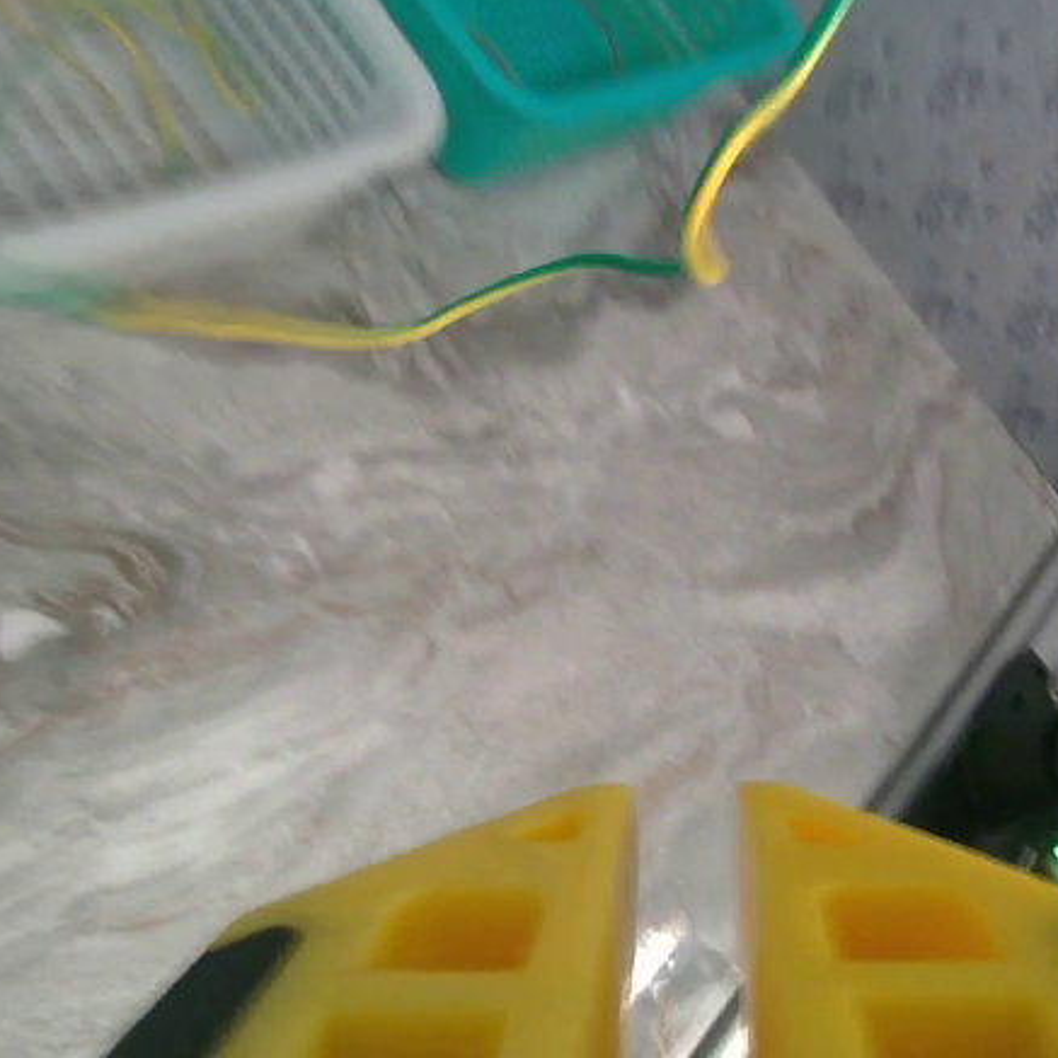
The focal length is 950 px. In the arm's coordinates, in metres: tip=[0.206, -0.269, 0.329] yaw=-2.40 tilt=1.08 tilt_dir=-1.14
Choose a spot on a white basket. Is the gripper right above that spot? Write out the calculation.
White basket: at (81, 192)
Spot straight below the gripper: (236, 994)
Offset right in the picture ≈ -0.137 m
Offset up in the picture ≈ 0.306 m
Picture right, in the arm's axes = (cos(yaw), sin(yaw)) = (cos(-2.40), sin(-2.40)) = (-0.737, -0.675)
Picture up, in the arm's axes = (-sin(yaw), cos(yaw)) = (0.675, -0.737)
Move = offset right × picture right + offset up × picture up = -0.137 × (-0.737, -0.675) + 0.306 × (0.675, -0.737) = (0.308, -0.133) m
Goal = tip + move = (0.206, -0.269) + (0.308, -0.133) = (0.514, -0.402) m
Distance to move = √(0.308² + (-0.133)²) = 0.335 m
Lined up (within 0.02 m)? 0.335 ≥ 0.02, so no
